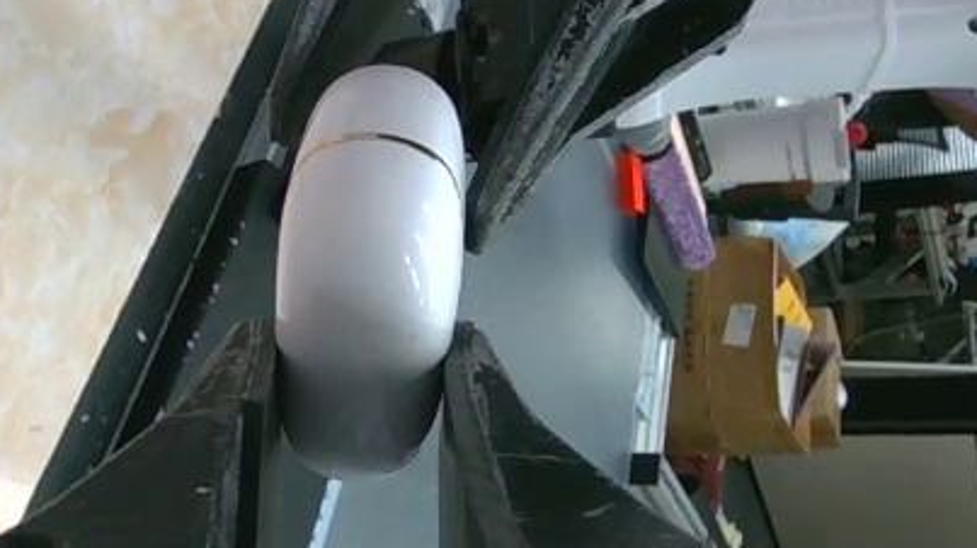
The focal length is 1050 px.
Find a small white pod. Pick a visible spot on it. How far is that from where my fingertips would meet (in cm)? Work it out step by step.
Where the fingertips would meet: at (358, 355), depth ≈ 14.9 cm
Small white pod: at (374, 195), depth ≈ 12.2 cm
Ahead = object depth - fingertip depth = 12.2 - 14.9 = -2.7 cm
Right of the fingertips ≈ 0.2 cm
Down from the fingertips ≈ -2.2 cm
Total distance = sqrt(ahead^2 + right^2 + down^2) = sqrt((-2.7)^2 + 0.2^2 + (-2.2)^2) = 3.5 cm
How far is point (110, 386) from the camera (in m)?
0.408
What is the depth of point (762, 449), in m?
3.050
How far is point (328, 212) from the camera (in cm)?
12.2
